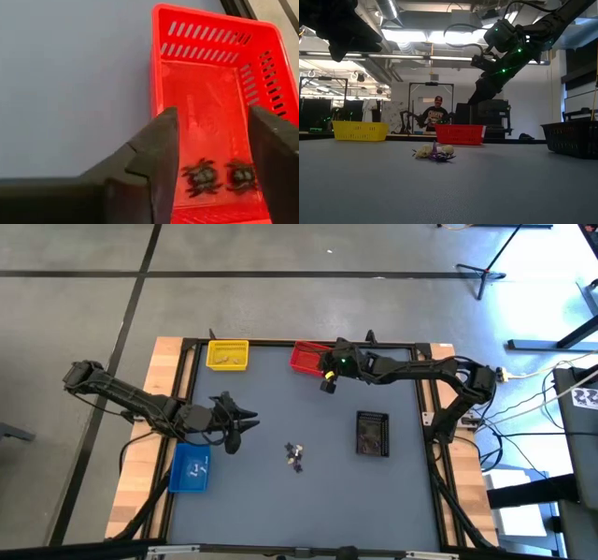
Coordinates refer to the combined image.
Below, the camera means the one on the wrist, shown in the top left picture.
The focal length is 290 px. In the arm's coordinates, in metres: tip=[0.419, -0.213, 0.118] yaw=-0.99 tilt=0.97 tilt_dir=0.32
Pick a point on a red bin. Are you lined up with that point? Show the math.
Red bin: pixel (276, 99)
Going straight down, the gripper lands at: (139, 183)
Gap right in the image ≈ 0.100 m
Gap up in the image ≈ 0.068 m
Image right, in the arm's axes = (cos(yaw), sin(yaw)) = (cos(-0.99), sin(-0.99)) = (0.549, -0.836)
Image up, in the arm's axes = (-sin(yaw), cos(yaw)) = (0.836, 0.549)
Move = gap right × image right + gap up × image up = 0.100 × (0.549, -0.836) + 0.068 × (0.836, 0.549) = (0.112, -0.046) m
Goal = tip + move = (0.419, -0.213) + (0.112, -0.046) = (0.531, -0.259) m
Length of the move = √(0.112² + (-0.046)²) = 0.121 m
Lined up (within 0.02 m)? 0.121 ≥ 0.02, so no
